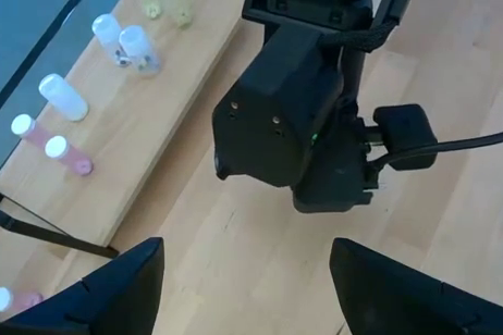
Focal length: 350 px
Q: Considering only width, is the small whitish medicine bottle at x=60, y=92 too wide to pass between fingers opened to 0.6 inches?
A: Yes
Q: To put the white-topped bottle at x=60, y=150 at the small whitish medicine bottle at x=60, y=92, which way in the frame must it move? Answer with up or down.
A: Up
